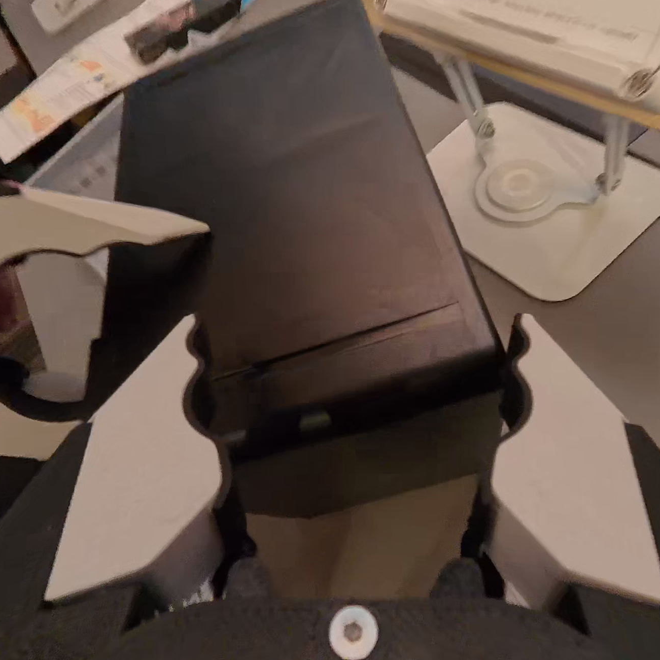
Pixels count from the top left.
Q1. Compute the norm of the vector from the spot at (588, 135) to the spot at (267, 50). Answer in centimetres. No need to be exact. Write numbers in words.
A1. Thirty-four centimetres.

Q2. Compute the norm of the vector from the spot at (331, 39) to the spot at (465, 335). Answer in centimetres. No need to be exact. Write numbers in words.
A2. Nineteen centimetres.

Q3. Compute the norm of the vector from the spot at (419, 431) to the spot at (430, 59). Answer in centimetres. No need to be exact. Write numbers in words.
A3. Fifty-five centimetres.

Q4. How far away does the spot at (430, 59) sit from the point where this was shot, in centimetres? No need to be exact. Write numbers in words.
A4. Fifty-three centimetres.

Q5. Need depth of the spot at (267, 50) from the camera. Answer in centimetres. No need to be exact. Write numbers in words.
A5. Twenty-five centimetres.

